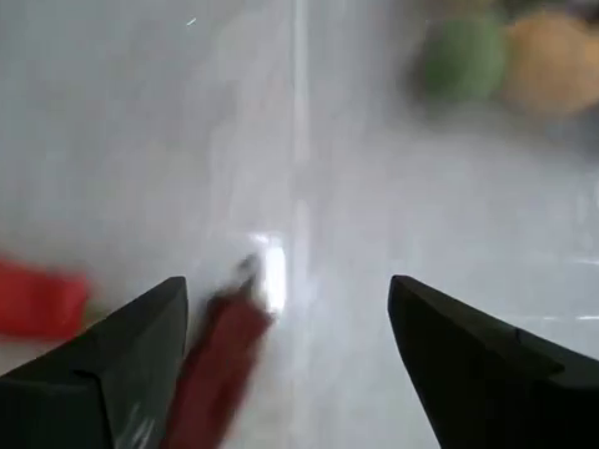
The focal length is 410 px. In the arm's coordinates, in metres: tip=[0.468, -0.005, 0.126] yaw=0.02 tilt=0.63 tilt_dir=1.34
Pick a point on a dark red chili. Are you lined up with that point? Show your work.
Dark red chili: at (220, 362)
Going straight down, the gripper lands at: (240, 311)
Gap right in the picture ≈ -0.008 m
Gap up in the picture ≈ -0.023 m
Picture right, in the arm's axes = (cos(yaw), sin(yaw)) = (cos(0.02), sin(0.02)) = (1.000, 0.020)
Picture up, in the arm's axes = (-sin(yaw), cos(yaw)) = (-0.020, 1.000)
Move = gap right × picture right + gap up × picture up = -0.008 × (1.000, 0.020) + (-0.023) × (-0.020, 1.000) = (-0.008, -0.023) m
New position = tip + move = (0.468, -0.005) + (-0.008, -0.023) = (0.460, -0.028) m
Distance to move = √((-0.008)² + (-0.023)²) = 0.024 m
Lined up (within 0.02 m)? 0.024 ≥ 0.02, so no
